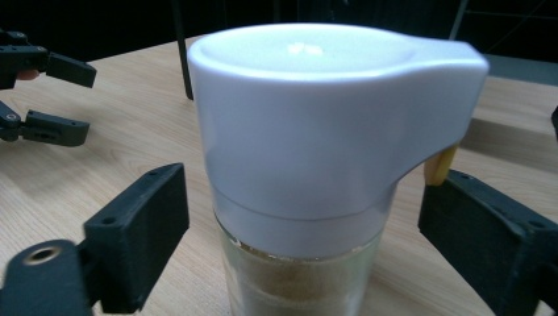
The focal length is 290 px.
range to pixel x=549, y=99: 291 millimetres
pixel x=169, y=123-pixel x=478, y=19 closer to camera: pixel x=169, y=123
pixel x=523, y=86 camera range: 319 millimetres
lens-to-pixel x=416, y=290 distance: 115 millimetres
